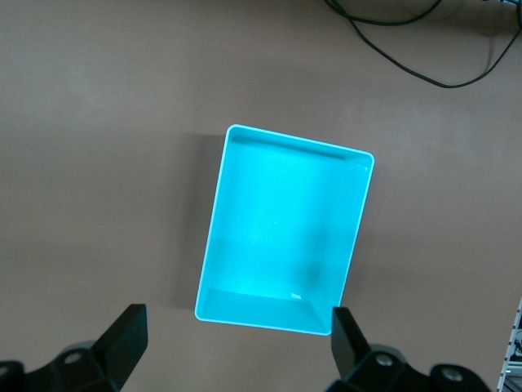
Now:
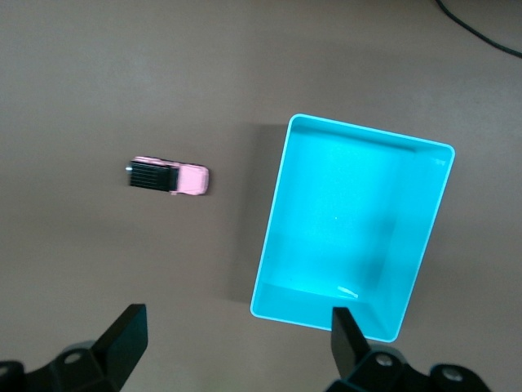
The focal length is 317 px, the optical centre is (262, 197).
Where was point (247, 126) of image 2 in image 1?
[189, 137]
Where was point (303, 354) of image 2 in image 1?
[249, 356]
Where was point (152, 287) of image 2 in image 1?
[94, 301]
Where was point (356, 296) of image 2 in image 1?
[299, 297]
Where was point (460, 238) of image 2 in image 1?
[386, 236]
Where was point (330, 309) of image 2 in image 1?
[273, 310]
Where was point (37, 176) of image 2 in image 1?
out of view
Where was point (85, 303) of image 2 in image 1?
[16, 323]
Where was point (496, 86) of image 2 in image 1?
[408, 103]
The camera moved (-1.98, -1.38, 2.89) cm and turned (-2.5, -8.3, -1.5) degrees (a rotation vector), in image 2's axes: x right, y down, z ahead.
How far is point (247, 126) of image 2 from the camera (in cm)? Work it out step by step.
Same point in image 1: (189, 137)
Lens distortion: small
With the camera's turn undone = (189, 137) rotated by (2.5, 8.3, 1.5) degrees = (237, 123)
Parallax in x = 237 - 247 = -10 px
Pixels from centre = 237 - 262 = -25 px
Depth = (focal length × move right - pixels from centre × move ahead) / parallax = (317 × (-1.98) - (-25) × 2.89) / (-10) = (-627.66 - (-72.25)) / (-10) = -555.41 / (-10) = 55.5 cm
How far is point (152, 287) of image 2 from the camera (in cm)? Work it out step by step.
Same point in image 1: (94, 301)
Lens distortion: small
With the camera's turn undone = (94, 301) rotated by (2.5, 8.3, 1.5) degrees = (148, 276)
Parallax in y = 276 - 287 = -11 px
Pixels from centre = 276 - 197 = 79 px
Depth = (focal length × move down - pixels from centre × move ahead) / parallax = (317 × (-1.38) - 79 × 2.89) / (-11) = (-437.46 - 228.31) / (-11) = -665.77 / (-11) = 60.5 cm
